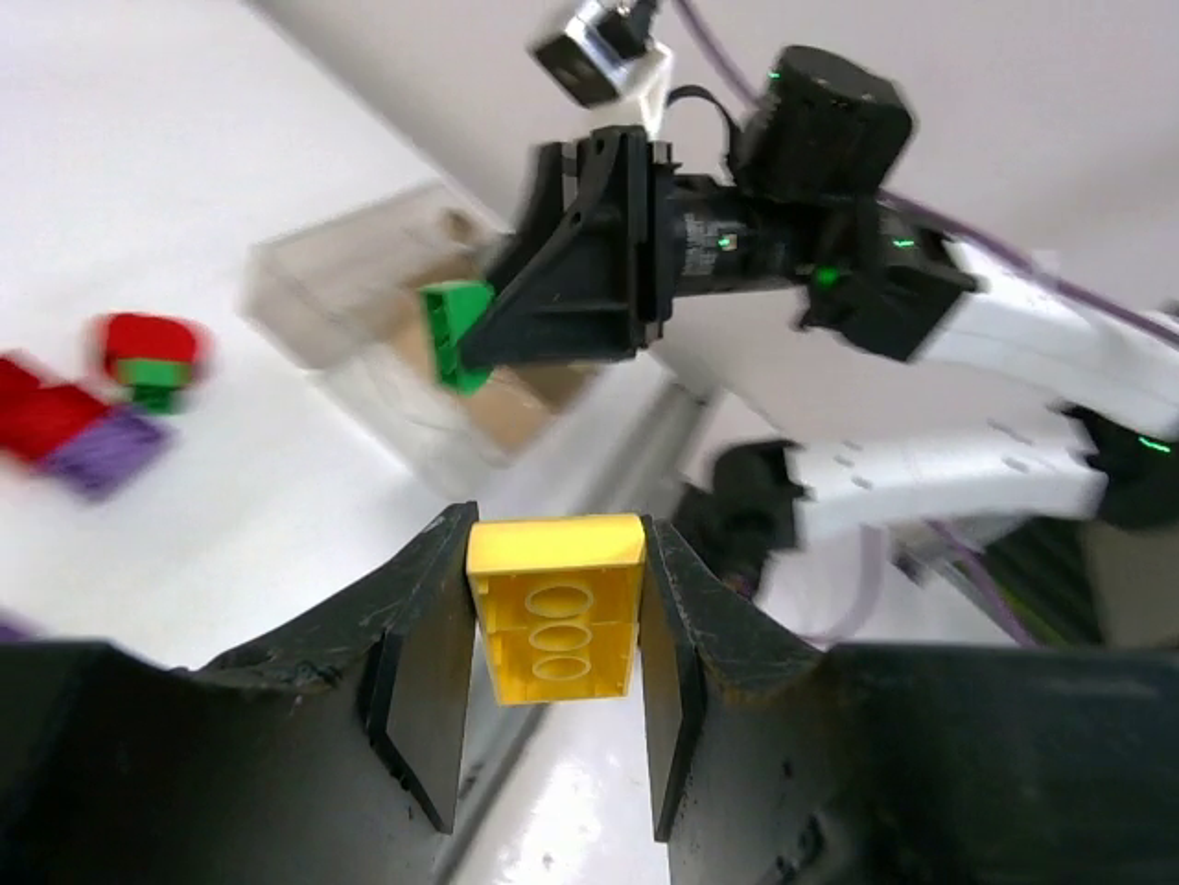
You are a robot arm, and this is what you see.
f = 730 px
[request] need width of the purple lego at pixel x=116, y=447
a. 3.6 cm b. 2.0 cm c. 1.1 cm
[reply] a
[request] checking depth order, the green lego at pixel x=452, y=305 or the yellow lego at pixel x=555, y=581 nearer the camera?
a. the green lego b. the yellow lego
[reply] b
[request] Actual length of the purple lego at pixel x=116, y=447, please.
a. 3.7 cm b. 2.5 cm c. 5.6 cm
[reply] c
